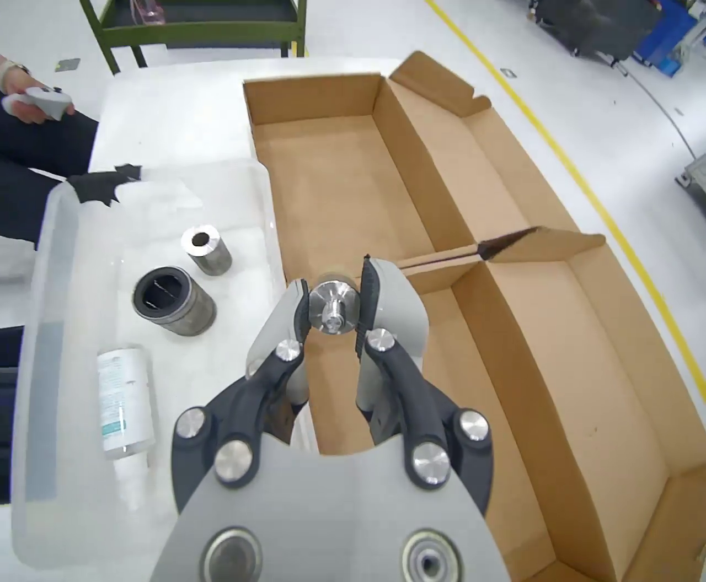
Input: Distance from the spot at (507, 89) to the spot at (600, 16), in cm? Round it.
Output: 117 cm
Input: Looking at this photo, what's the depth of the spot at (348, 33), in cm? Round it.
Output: 162 cm
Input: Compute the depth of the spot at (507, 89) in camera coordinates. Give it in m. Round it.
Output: 1.59 m
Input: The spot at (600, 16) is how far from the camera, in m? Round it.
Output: 1.66 m
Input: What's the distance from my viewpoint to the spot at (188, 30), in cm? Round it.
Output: 76 cm
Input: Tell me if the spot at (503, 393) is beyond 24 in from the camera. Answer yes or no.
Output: no
